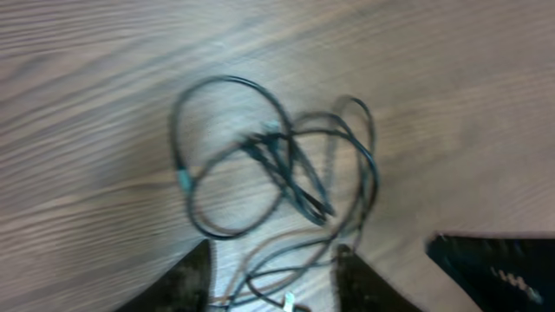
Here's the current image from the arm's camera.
proximity winner the spot at pixel (x=492, y=222) vs the spot at pixel (x=271, y=277):
the spot at pixel (x=271, y=277)
camera distance difference the spot at pixel (x=324, y=15) vs the spot at pixel (x=514, y=278):
100 mm
the spot at pixel (x=271, y=277) / the spot at pixel (x=52, y=296) distance:
207 mm
